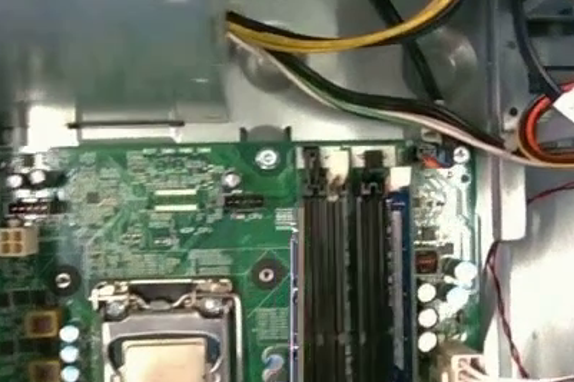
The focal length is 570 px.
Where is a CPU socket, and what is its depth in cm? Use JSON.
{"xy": [168, 335], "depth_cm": 20.7}
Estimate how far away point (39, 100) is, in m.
0.169
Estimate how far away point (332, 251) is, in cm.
21.0
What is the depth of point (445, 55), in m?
0.226
